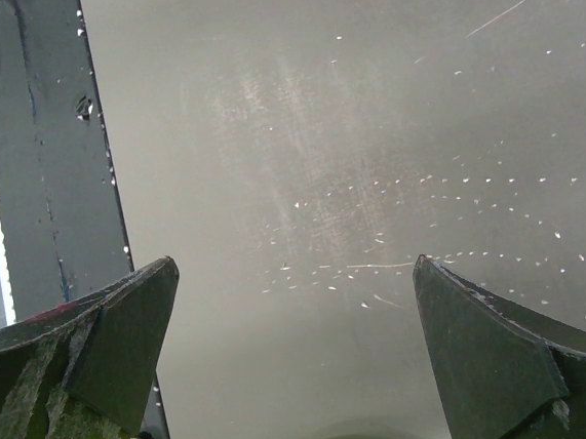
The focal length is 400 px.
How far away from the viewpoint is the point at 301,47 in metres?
0.266

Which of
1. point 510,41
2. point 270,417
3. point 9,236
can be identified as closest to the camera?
point 510,41

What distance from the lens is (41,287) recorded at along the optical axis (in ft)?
1.055

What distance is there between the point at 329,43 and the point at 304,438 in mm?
251

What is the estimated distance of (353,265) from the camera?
0.245 m

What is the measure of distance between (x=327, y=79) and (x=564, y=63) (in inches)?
5.30

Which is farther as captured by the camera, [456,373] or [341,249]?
[341,249]

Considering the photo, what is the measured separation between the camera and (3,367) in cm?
6.5

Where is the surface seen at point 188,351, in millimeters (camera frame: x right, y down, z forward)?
(-72, 91, 278)

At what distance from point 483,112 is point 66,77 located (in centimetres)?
31.8

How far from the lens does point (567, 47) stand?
21.4cm

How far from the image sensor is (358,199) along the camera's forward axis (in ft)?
0.808

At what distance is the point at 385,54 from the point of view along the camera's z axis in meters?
0.247

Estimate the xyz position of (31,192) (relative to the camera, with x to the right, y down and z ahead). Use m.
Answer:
(-0.214, -0.022, 0.332)

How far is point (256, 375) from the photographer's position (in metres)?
0.261

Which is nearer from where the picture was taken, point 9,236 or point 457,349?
point 457,349

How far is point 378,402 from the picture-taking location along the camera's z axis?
0.769 feet

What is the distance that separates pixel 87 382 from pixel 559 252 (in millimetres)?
223

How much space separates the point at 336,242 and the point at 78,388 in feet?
0.590

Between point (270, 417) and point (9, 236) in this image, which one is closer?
point (270, 417)

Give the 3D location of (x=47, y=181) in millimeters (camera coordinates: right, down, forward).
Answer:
(-198, -31, 327)

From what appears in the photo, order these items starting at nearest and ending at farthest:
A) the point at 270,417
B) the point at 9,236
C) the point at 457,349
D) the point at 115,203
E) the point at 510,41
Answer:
1. the point at 457,349
2. the point at 510,41
3. the point at 270,417
4. the point at 115,203
5. the point at 9,236

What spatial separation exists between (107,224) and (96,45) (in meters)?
0.146
